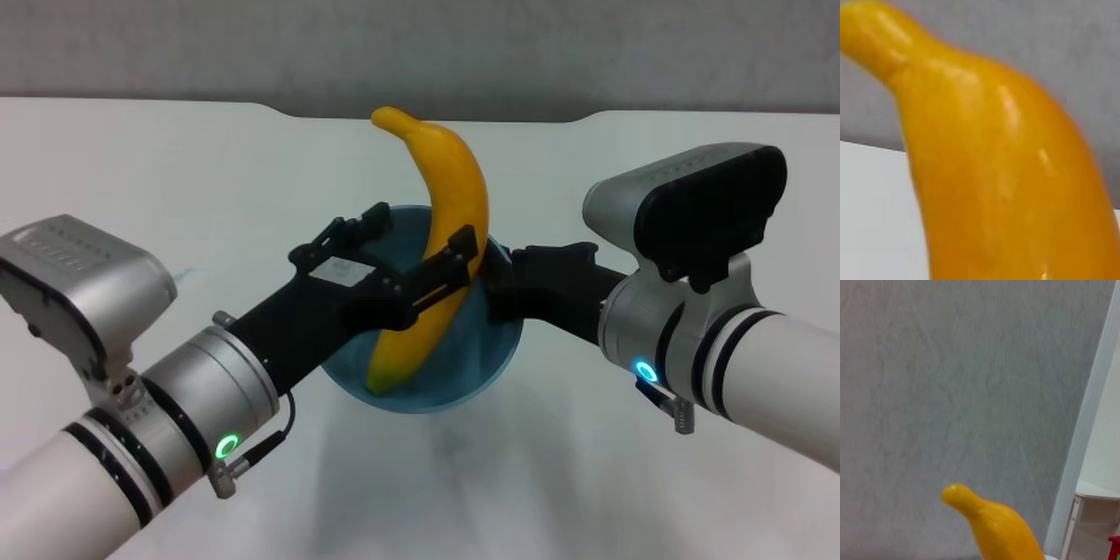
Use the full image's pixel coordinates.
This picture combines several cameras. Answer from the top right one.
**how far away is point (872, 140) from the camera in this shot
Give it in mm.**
The depth is 713 mm.

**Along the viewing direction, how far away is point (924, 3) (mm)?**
Approximately 621 mm.

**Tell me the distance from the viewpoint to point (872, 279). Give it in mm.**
529 mm, roughly.

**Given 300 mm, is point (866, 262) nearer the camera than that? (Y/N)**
N

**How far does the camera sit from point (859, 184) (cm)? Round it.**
64 cm or so.

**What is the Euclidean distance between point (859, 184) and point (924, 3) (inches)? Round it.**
~6 in

